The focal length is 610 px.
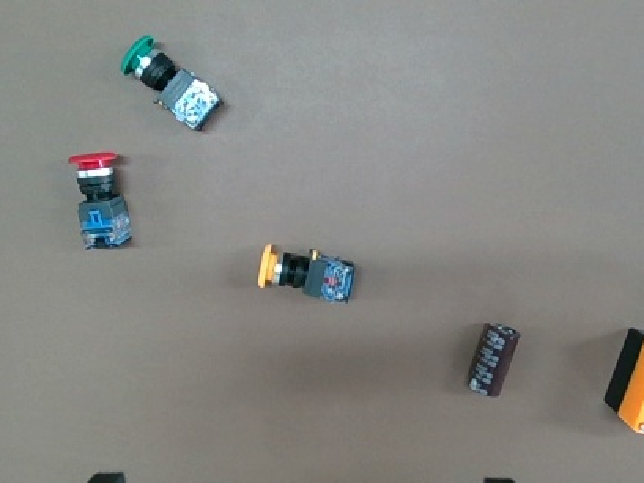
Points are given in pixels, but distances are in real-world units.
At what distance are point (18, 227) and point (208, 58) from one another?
0.23 metres

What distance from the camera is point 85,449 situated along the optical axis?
1.901 ft

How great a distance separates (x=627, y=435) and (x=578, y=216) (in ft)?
0.72

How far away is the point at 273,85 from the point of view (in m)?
0.53

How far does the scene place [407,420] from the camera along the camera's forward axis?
0.56 m

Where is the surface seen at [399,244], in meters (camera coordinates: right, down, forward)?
(0.069, 0.003, 0.541)

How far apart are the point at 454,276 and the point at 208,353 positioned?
0.23 m

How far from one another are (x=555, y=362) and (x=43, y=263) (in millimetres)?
475

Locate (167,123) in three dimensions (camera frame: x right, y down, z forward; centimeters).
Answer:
(-13.2, -10.1, 53.5)

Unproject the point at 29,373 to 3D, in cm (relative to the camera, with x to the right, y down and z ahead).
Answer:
(-27.2, 12.3, 57.1)

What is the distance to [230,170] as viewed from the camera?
0.54m

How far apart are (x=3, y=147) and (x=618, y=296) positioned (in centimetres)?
56.1

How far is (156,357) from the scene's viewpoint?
0.56m

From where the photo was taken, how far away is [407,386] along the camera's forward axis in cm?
55.9

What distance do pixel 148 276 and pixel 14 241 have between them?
0.12 metres

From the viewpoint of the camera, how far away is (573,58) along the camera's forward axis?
1.685ft

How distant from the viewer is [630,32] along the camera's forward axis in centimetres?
50.9

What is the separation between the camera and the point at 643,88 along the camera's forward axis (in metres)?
0.51

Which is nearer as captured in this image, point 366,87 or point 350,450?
point 366,87

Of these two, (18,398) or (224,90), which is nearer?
(224,90)
